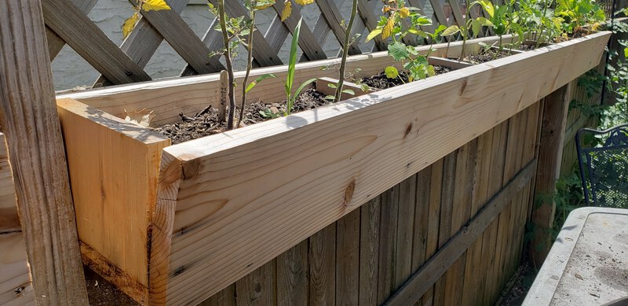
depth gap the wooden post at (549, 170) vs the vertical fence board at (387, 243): 1.29 metres
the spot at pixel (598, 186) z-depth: 2.54 metres
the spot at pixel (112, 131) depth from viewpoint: 1.09 metres
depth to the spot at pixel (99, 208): 1.14 metres
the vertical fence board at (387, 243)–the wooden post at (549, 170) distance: 1.53 metres
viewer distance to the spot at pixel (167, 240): 1.04 metres
